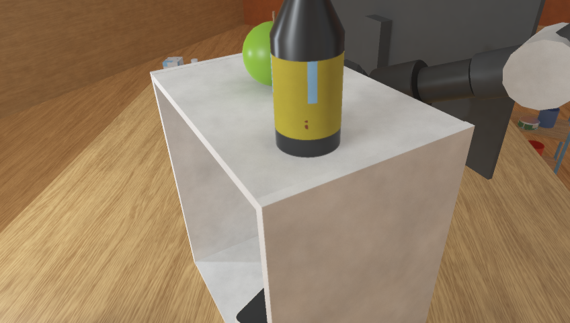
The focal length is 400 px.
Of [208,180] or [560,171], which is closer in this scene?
[208,180]

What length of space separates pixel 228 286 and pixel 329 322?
0.26 m

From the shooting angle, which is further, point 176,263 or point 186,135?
point 176,263

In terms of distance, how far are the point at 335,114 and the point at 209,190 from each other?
1.070 feet

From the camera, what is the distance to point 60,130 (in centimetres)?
249.6

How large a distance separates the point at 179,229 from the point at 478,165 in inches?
20.02

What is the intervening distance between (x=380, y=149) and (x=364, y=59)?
0.56m

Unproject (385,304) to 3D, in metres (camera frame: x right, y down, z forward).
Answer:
(0.098, 0.140, 0.388)

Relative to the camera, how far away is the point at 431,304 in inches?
21.42

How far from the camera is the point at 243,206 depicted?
24.06 inches

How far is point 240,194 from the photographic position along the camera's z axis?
598mm

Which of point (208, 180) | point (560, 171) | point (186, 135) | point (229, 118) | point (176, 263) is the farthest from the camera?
point (560, 171)

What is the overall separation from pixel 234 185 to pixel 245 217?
6.6cm

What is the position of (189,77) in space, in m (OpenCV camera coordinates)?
(-0.106, -0.092, 0.437)

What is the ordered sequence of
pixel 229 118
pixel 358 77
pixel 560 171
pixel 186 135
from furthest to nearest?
pixel 560 171, pixel 186 135, pixel 358 77, pixel 229 118

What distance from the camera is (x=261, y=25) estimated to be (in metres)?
0.38

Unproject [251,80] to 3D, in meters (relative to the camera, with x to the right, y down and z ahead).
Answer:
(-0.036, -0.087, 0.423)

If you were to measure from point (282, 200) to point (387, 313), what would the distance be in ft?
0.73

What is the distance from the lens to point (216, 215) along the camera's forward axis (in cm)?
59.2

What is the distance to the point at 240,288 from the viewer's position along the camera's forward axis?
56.8cm

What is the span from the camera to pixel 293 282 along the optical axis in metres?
0.30

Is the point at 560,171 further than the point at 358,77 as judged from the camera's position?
Yes

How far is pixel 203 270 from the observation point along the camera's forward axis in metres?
0.60
